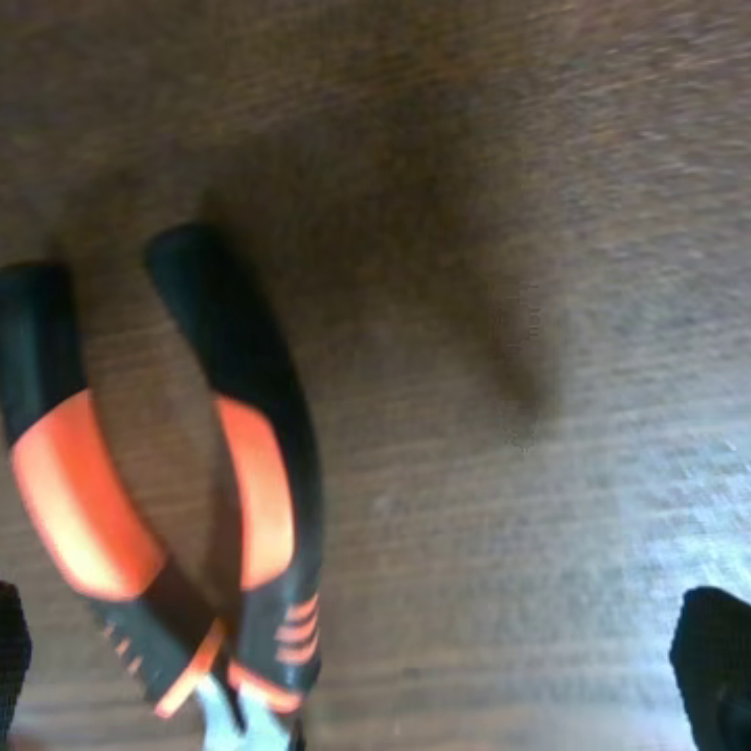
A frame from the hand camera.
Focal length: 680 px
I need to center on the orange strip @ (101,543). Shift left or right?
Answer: Left!
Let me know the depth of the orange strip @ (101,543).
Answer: About 12.3 centimeters from the camera.
